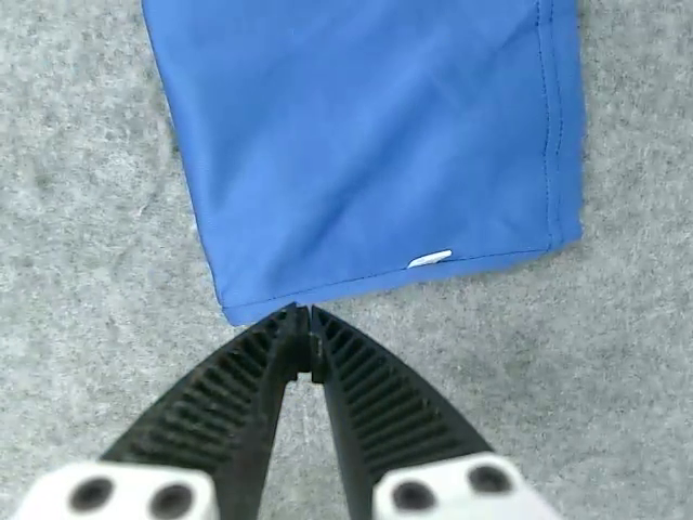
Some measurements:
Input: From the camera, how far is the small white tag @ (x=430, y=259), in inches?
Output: The camera is 8.6 in from the small white tag @ (x=430, y=259).
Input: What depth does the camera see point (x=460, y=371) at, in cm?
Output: I'd say 26.9 cm.
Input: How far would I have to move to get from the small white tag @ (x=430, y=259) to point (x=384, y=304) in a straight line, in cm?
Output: About 5.1 cm.
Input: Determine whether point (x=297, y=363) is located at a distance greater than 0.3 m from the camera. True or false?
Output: false
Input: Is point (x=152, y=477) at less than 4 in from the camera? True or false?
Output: true
